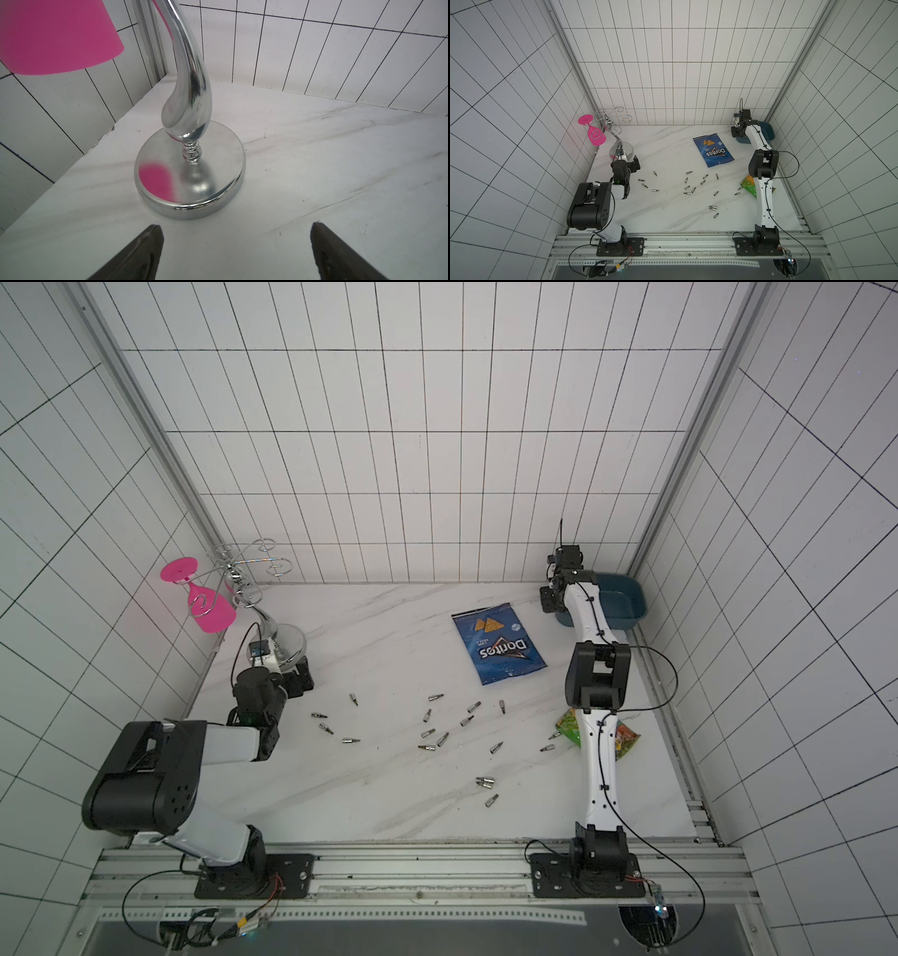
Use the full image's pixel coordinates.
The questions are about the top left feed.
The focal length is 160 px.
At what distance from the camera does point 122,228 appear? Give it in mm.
164mm
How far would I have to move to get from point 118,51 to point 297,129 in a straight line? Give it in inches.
10.8in
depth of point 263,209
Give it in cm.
18.9cm
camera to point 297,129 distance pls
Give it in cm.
28.8cm
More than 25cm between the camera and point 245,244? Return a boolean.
False
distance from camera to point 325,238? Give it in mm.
78mm
